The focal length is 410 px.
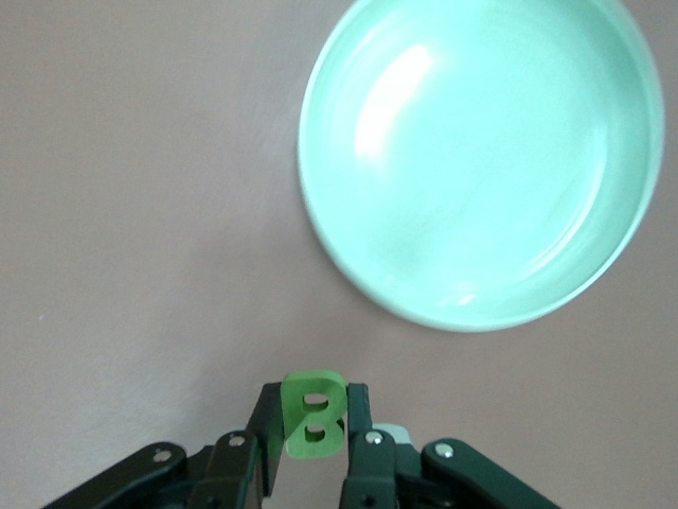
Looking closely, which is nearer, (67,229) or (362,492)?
(362,492)

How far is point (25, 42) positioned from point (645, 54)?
0.346m

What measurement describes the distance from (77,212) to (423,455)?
0.742 feet

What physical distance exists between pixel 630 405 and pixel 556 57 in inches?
9.02

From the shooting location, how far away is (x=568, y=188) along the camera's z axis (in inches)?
9.74

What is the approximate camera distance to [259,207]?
240mm

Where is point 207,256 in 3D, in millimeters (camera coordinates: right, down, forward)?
(-79, 0, 241)

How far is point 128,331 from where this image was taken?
24.3cm

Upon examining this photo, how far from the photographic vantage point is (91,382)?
0.245m

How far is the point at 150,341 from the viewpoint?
0.804ft

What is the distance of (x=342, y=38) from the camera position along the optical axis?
0.210m

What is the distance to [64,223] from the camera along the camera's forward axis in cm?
23.3

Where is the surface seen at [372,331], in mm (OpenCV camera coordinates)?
(19, 46, 253)

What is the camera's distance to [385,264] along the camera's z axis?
239 mm

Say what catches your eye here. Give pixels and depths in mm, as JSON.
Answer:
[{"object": "pale green plate", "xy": [482, 159], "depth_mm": 243}]

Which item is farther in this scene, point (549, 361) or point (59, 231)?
point (549, 361)

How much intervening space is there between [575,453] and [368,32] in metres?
0.296
